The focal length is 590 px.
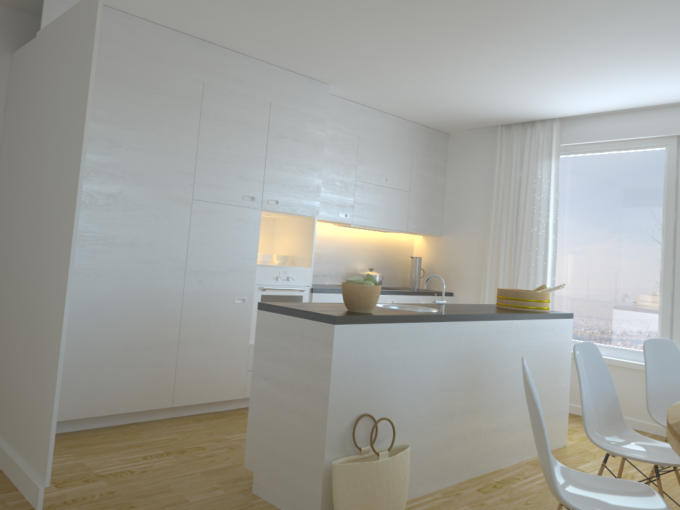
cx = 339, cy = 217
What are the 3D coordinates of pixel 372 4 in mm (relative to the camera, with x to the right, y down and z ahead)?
(188, -1246, 3438)

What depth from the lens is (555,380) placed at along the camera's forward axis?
13.5 feet

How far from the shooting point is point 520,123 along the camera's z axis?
589 centimetres

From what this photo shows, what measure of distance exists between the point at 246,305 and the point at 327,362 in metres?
1.93

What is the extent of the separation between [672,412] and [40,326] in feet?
9.20

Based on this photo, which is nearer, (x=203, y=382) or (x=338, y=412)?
(x=338, y=412)

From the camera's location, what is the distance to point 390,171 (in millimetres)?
5925

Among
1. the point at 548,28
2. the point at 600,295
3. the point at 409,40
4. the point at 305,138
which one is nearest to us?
the point at 548,28

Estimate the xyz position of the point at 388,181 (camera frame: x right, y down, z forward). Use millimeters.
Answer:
(490, -364, 5902)

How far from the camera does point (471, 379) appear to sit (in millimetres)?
3410

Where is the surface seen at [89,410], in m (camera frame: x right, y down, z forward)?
(-1.57, 1.21, 3.68)

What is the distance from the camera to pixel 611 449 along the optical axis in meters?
2.60

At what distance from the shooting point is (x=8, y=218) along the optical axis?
3.56m

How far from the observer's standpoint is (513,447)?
3.74m

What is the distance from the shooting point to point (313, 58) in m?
4.45

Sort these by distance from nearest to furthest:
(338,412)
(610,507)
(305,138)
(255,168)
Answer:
1. (610,507)
2. (338,412)
3. (255,168)
4. (305,138)

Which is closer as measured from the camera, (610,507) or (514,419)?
(610,507)

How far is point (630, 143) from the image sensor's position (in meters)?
5.20

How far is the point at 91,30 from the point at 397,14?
1.73 metres

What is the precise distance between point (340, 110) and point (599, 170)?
2444 mm

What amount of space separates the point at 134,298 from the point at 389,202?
2834mm

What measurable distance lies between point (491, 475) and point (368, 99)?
3.34 meters

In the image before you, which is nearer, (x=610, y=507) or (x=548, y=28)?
(x=610, y=507)
